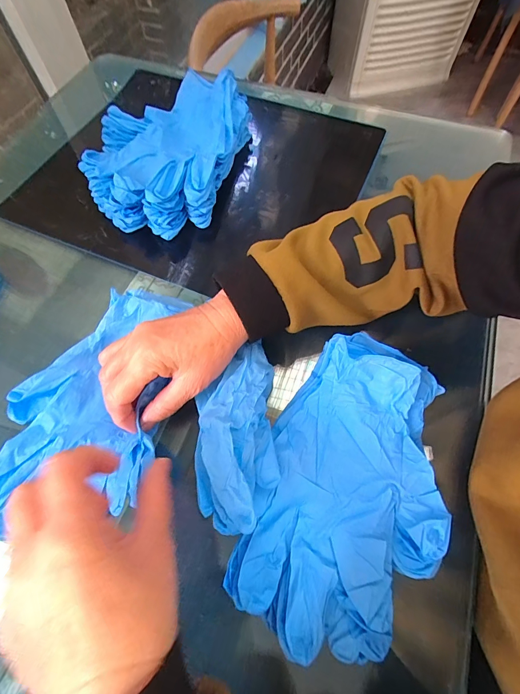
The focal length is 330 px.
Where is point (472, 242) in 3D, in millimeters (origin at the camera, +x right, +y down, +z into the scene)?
(169, -83, 262)

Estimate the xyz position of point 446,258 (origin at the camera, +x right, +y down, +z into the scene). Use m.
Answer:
(0.160, -0.076, 0.284)

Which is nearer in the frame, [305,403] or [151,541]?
[151,541]

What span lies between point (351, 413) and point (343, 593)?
0.420ft

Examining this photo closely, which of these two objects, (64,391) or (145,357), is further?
(64,391)

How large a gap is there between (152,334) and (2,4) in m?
0.621

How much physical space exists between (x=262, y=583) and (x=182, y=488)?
0.379 feet

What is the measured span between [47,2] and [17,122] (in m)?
0.943

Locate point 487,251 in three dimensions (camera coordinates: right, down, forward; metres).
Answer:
(0.177, -0.074, 0.257)

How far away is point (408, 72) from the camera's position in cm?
167.1

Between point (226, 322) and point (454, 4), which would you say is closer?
point (226, 322)

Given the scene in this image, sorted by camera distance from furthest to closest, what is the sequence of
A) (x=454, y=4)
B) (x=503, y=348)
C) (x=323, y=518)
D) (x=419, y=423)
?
(x=454, y=4), (x=503, y=348), (x=419, y=423), (x=323, y=518)

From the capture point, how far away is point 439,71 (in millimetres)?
1878

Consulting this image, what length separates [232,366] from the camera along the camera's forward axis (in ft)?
1.002

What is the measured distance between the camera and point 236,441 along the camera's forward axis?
9.96 inches

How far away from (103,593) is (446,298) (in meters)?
0.340

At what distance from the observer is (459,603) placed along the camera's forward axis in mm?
264

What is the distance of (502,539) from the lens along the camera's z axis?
22.9 centimetres

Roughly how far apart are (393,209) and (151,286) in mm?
270

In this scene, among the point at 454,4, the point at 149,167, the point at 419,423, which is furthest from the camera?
the point at 454,4

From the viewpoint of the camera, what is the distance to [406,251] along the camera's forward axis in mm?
295

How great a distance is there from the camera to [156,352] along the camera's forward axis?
25.6 cm

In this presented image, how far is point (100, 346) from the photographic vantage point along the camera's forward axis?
1.066 feet
